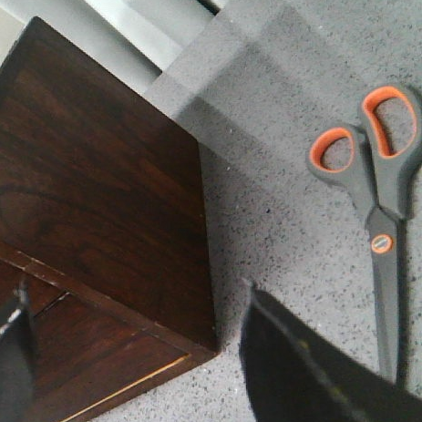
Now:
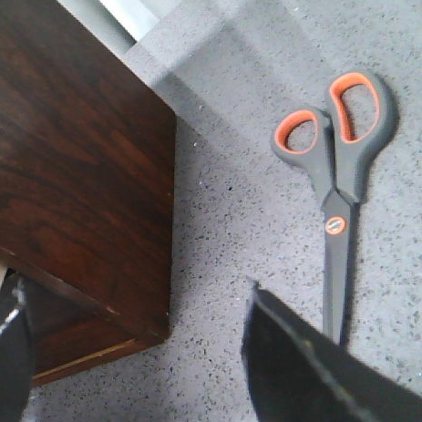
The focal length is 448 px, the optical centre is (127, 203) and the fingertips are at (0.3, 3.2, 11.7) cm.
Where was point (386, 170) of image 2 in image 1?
out of view
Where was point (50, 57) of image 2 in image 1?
[77, 98]
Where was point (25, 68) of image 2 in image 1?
[57, 109]
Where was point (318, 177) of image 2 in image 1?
[359, 194]
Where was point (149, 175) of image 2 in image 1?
[179, 198]
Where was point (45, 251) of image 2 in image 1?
[91, 270]
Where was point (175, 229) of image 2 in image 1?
[215, 254]
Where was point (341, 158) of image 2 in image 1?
[381, 173]
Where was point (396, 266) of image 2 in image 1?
out of view
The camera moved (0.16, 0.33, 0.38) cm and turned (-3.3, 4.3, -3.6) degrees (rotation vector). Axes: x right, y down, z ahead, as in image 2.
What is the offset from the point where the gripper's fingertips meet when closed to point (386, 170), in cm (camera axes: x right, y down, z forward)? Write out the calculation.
In image 1: out of view, so can't triangulate
Depth ≈ 25.3 cm
Right of the camera = (x - centre x) × depth / focal length = (386 - 127) × 25.3 / 448 = 14.6 cm
Down from the camera = (y - centre y) × depth / focal length = (170 - 203) × 25.3 / 448 = -1.9 cm
From the fingertips = (right, down, depth) - fingertips = (14.6, -1.9, 25.3) - (0.3, 3.2, 11.7) = (14.3, -5.1, 13.6) cm
If I closed now, would that point be between the fingertips? no
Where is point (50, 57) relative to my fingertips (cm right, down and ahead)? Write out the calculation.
In image 1: (77, 98)
Lens distortion: small
Without the rotation = (77, 98) rotated by (3.3, -4.3, 3.6) degrees = (49, 65)
Disparity in y = 65 - 57 = 8 px, too small to triangulate
Depth ≈ 33.0 cm
Right of the camera = (x - centre x) × depth / focal length = (50 - 127) × 33.0 / 448 = -5.7 cm
Down from the camera = (y - centre y) × depth / focal length = (57 - 203) × 33.0 / 448 = -10.8 cm
From the fingertips = (right, down, depth) - fingertips = (-5.7, -10.8, 33.0) - (0.3, 3.2, 11.7) = (-6.0, -14.0, 21.3) cm
If I closed now, would that point be between the fingertips? no
